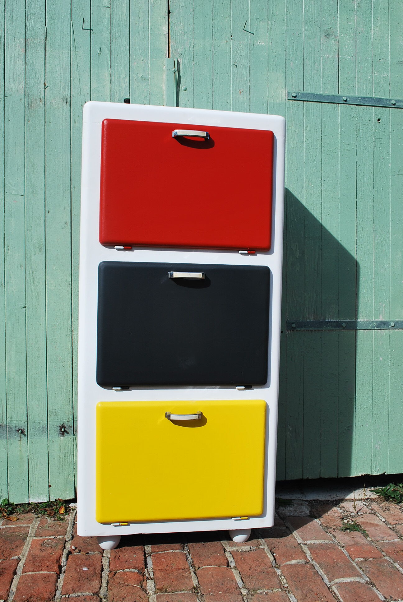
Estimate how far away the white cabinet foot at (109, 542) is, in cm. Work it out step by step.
Edges: (97, 540), (120, 539)
True size ≈ 7.1 cm
Apparent size = √((120 - 97)² + (540 - 539)²) = 23 px
Focal length ≈ 550 px
Distance from the camera = focal length · true size / apparent size = 550 · 7.1 / 23 = 169.8 cm
